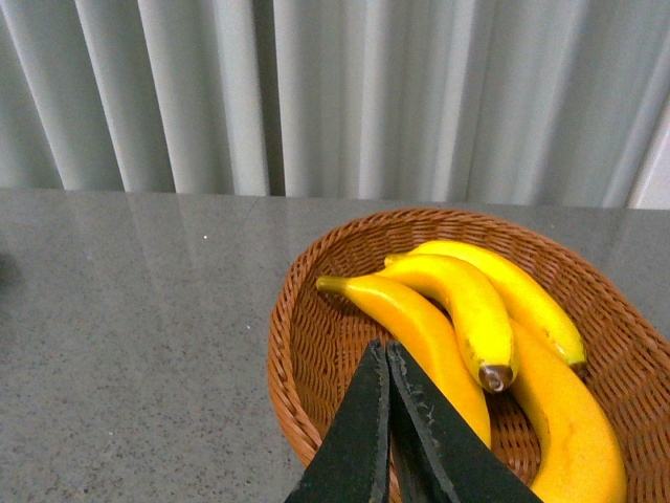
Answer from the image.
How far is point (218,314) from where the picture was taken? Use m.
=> 0.395 m
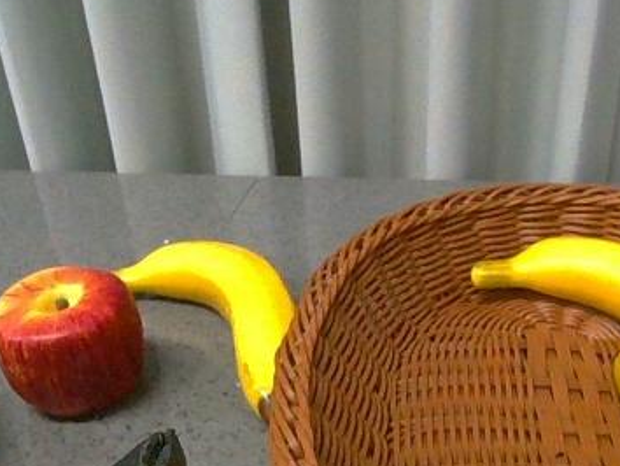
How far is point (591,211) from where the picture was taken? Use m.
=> 0.410 m
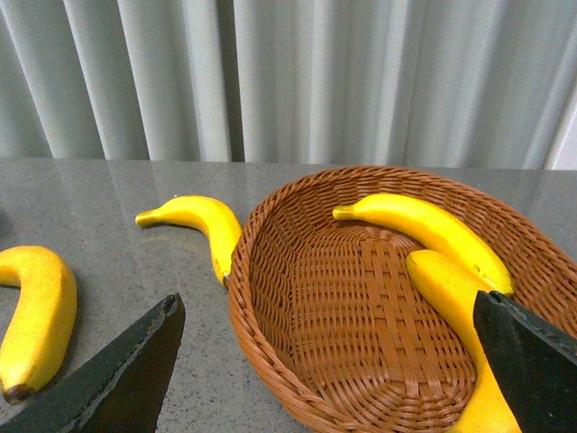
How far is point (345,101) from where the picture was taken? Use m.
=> 0.607 m
